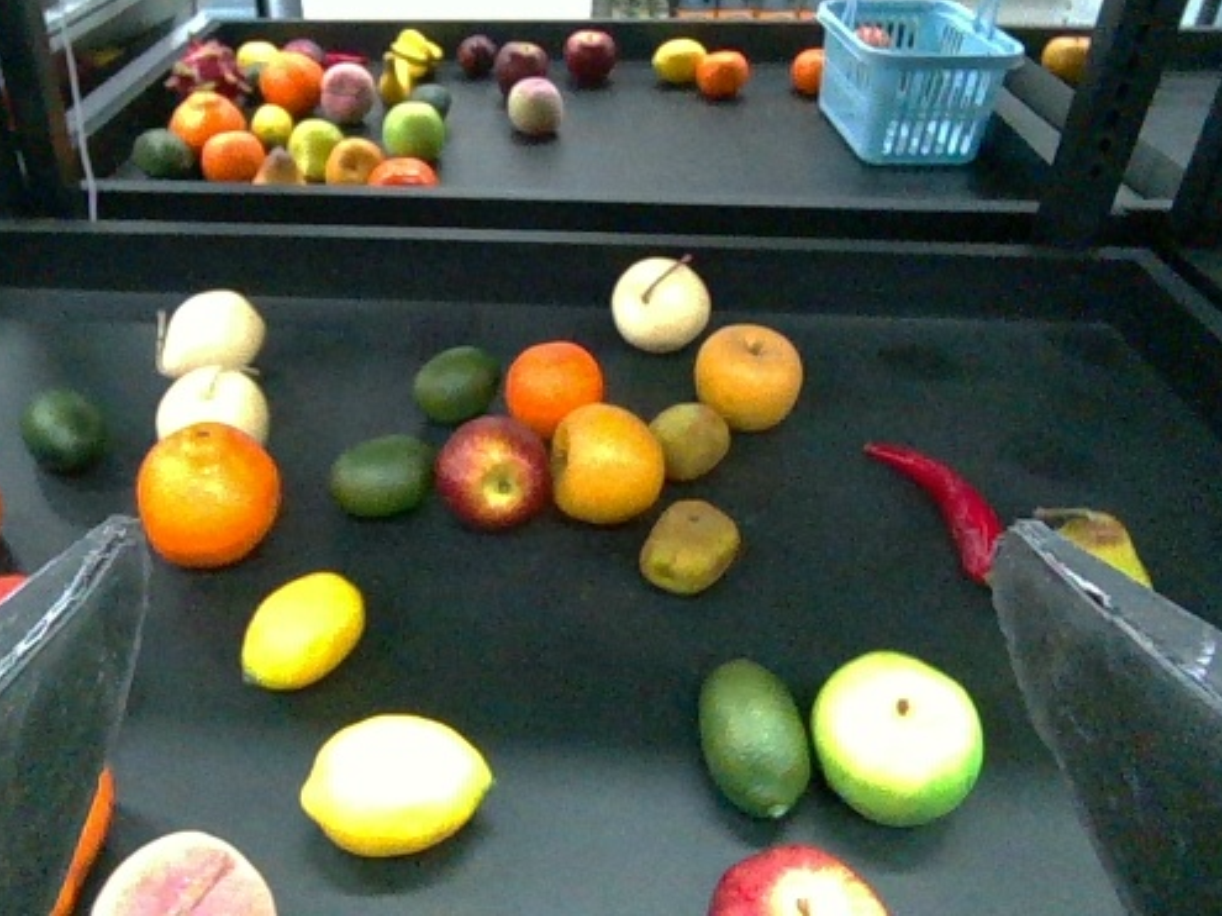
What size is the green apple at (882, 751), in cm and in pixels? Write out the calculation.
True span ~ 8.6 cm
Endpoints: (839, 795), (955, 680)
Span in pixels = sqrt((955 - 839)**2 + (795 - 680)**2) = 163 px
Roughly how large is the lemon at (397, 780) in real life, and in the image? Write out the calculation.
True span ~ 7.9 cm
Endpoints: (336, 842), (450, 728)
Span in pixels = sqrt((450 - 336)**2 + (842 - 728)**2) = 161 px
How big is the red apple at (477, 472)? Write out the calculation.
True span ~ 8.1 cm
Endpoints: (435, 472), (549, 472)
Span in pixels = 549 - 435 = 114 px
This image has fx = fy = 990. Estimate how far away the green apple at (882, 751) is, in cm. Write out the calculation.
Distance = focal length * true span / span in pixels = 990 * 8.6 / 163 = 52.2 cm
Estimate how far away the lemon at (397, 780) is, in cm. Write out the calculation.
Distance = focal length * true span / span in pixels = 990 * 7.9 / 161 = 48.6 cm
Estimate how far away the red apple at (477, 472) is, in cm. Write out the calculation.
Distance = focal length * true span / span in pixels = 990 * 8.1 / 114 = 70.3 cm
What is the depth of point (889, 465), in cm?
75.9
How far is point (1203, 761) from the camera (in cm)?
7.4
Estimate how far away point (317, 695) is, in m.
0.60
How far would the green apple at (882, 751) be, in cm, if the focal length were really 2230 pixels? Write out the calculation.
Distance = focal length * true span / span in pixels = 2230 * 8.6 / 163 = 117.7 cm
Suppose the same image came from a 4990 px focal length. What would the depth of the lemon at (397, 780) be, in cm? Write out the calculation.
Distance = focal length * true span / span in pixels = 4990 * 7.9 / 161 = 244.9 cm
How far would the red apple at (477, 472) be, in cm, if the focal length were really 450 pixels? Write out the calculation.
Distance = focal length * true span / span in pixels = 450 * 8.1 / 114 = 32.0 cm
